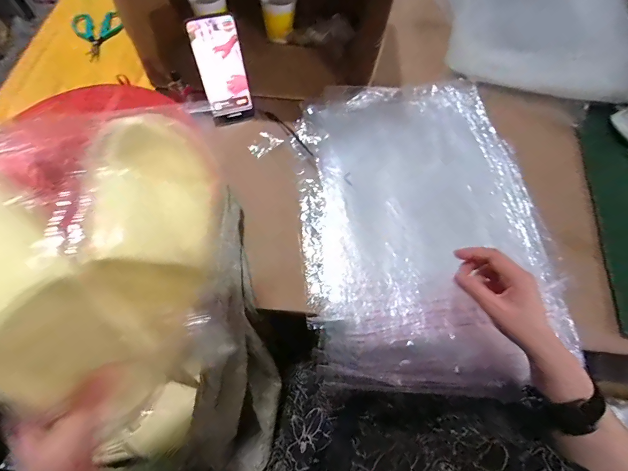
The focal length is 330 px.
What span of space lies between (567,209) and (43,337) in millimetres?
937

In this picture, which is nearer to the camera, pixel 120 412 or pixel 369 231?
pixel 120 412

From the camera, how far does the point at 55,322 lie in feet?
0.779

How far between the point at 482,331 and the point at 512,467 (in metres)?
0.230

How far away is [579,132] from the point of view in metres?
0.672

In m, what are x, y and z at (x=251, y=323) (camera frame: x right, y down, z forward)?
(-0.092, 0.129, 0.484)

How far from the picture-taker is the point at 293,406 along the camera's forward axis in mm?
534

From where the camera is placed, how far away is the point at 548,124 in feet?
2.253

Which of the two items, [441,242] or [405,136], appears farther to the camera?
[405,136]

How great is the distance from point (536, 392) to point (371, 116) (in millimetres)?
486

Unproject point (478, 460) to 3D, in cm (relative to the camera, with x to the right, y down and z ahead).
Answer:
(12.7, 17.4, 25.5)

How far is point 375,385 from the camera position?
453 mm

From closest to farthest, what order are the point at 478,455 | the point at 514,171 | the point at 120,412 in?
the point at 478,455 → the point at 120,412 → the point at 514,171

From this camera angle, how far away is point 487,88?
69.7 cm

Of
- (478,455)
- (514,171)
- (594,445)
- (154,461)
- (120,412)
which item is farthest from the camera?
(514,171)

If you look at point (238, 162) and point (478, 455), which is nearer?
point (478, 455)

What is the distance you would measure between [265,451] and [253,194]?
1.363ft

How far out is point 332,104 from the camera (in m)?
0.606

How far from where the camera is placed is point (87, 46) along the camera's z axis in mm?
707

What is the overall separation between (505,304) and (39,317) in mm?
448

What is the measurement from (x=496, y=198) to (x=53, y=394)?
0.615m

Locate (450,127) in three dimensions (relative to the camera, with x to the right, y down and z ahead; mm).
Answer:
(252, -200, 609)

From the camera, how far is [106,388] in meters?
0.278
